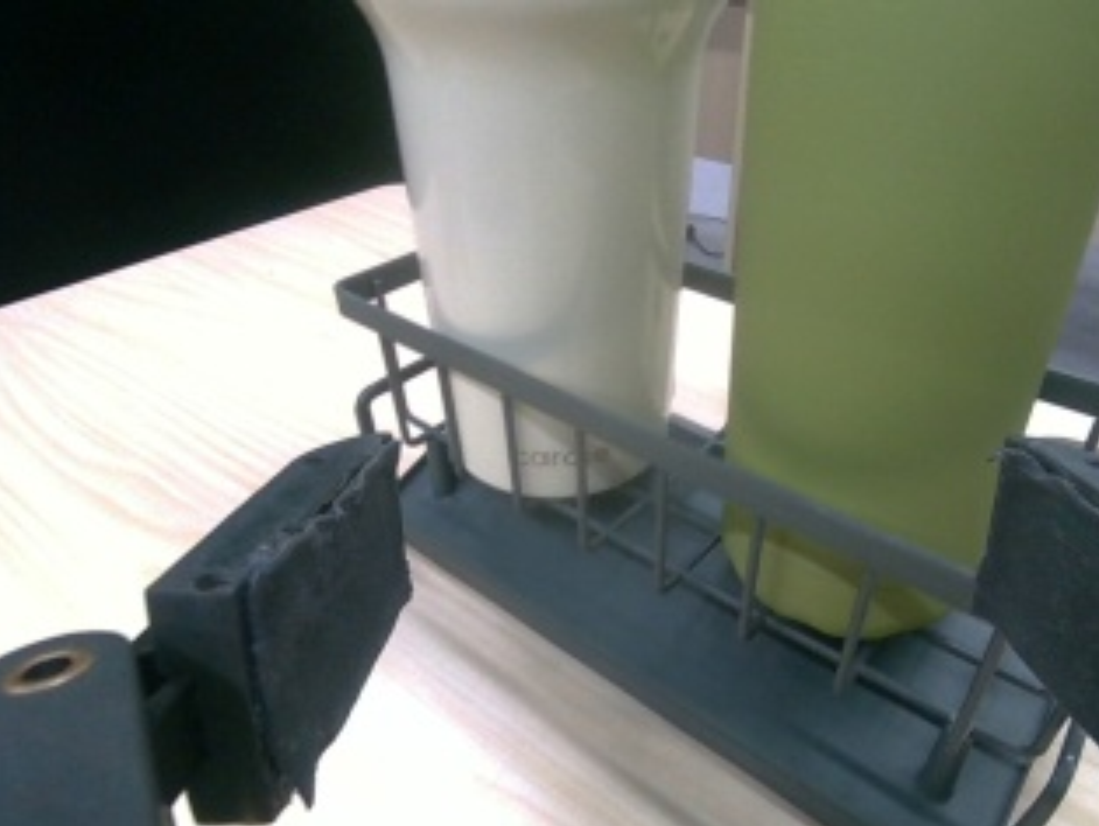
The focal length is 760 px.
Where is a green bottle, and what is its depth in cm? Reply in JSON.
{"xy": [939, 110], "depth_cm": 12.2}
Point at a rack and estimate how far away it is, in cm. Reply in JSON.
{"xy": [894, 729], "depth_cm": 20.6}
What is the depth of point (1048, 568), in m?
0.086
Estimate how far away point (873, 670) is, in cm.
21.5
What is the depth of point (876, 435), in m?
0.157
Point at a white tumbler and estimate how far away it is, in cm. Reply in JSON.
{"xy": [544, 85], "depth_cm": 17.4}
